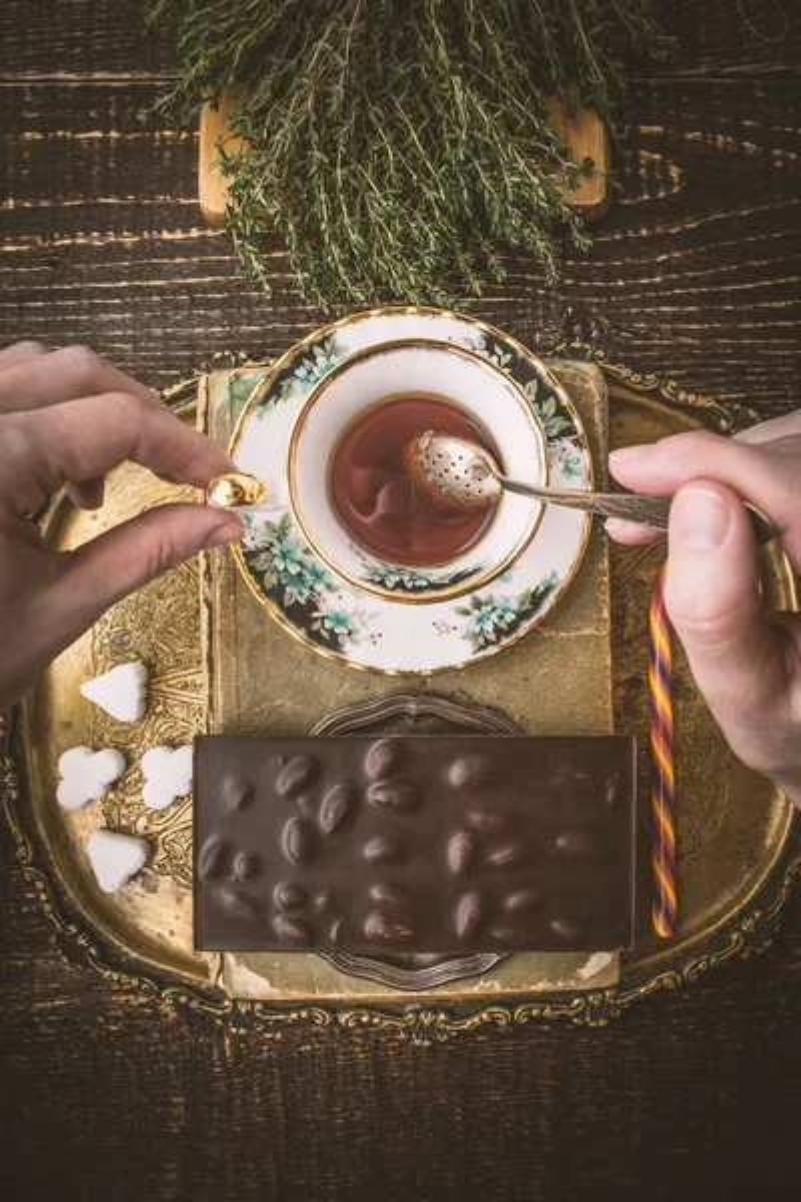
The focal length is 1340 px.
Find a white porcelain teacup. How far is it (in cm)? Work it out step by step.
Location: (443, 385)
Edges: (395, 343), (441, 599)
Apparent size = sqrt((441 - 395)^2 + (599 - 343)^2) = 260 px
Real size ≈ 10.1 cm
Depth = focal length * real size / apparent size = 1340 * 10.1 / 260 = 52.1 cm
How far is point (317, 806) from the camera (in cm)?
51.7
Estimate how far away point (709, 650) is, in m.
0.440
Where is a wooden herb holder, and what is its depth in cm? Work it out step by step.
Location: (567, 129)
Edges: (199, 157), (607, 157)
Apparent size = 607 - 199 = 408 px
Real size ≈ 17.3 cm
Depth = focal length * real size / apparent size = 1340 * 17.3 / 408 = 56.8 cm
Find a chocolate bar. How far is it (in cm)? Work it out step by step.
Location: (415, 844)
Edges: (195, 844), (631, 844)
Apparent size = 631 - 195 = 436 px
Real size ≈ 16.8 cm
Depth = focal length * real size / apparent size = 1340 * 16.8 / 436 = 51.6 cm
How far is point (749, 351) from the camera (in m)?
0.588
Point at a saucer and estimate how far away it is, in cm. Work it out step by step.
Location: (361, 610)
Edges: (353, 317), (445, 670)
Apparent size = sqrt((445 - 353)^2 + (670 - 317)^2) = 365 px
Real size ≈ 14.3 cm
Depth = focal length * real size / apparent size = 1340 * 14.3 / 365 = 52.5 cm
